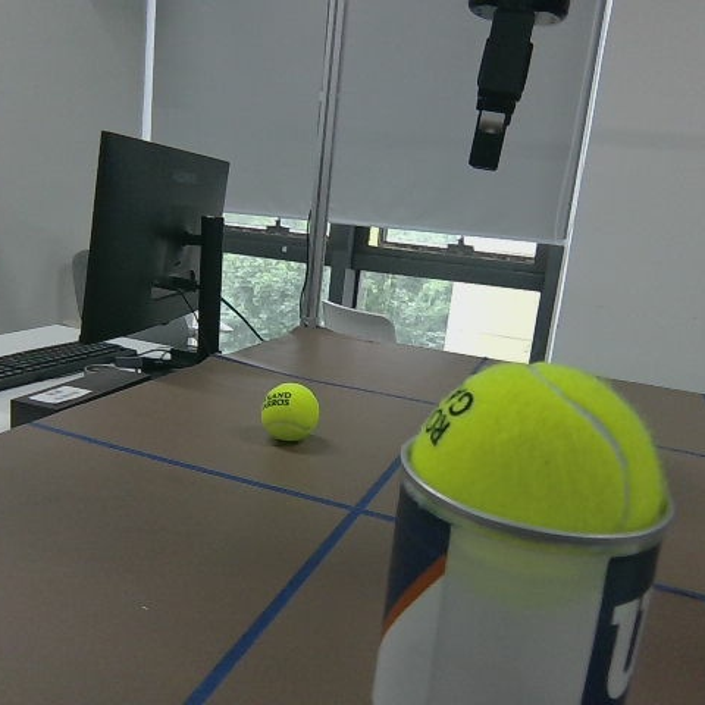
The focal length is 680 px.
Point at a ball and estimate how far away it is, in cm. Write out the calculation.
Location: (533, 444)
Edges: (429, 416), (663, 474)
Size in the image = sqrt((663 - 429)**2 + (474 - 416)**2) = 241 px
Actual size ~ 6.3 cm
Distance = focal length * actual size / size in the image = 680 * 6.3 / 241 = 17.8 cm
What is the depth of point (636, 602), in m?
0.172
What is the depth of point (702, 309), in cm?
225.2
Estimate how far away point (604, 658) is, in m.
0.172
